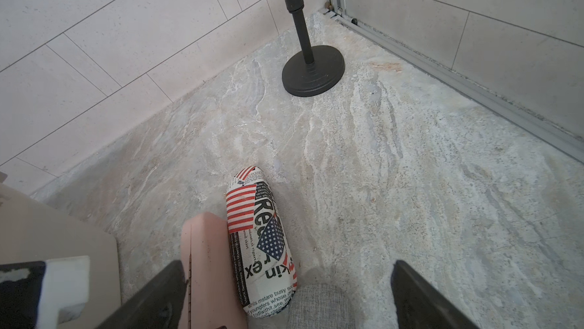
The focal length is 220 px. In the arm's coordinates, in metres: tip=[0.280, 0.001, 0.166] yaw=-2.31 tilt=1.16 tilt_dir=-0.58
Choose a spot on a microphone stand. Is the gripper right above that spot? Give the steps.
Microphone stand: at (313, 69)
Spot straight below the gripper: (339, 301)
Offset right in the picture: about 0.000 m
Offset up in the picture: about 0.313 m
Picture right, in the arm's axes = (cos(yaw), sin(yaw)) = (cos(-2.31), sin(-2.31)) = (-0.674, -0.739)
Picture up, in the arm's axes = (-sin(yaw), cos(yaw)) = (0.739, -0.674)
Move = offset right * picture right + offset up * picture up = 0.000 * (-0.674, -0.739) + 0.313 * (0.739, -0.674) = (0.231, -0.211) m
Goal = tip + move = (0.280, 0.001) + (0.231, -0.211) = (0.511, -0.210) m
Length of the move = sqrt(0.231^2 + (-0.211)^2) = 0.313 m
Lined up (within 0.02 m)? 0.313 >= 0.02, so no
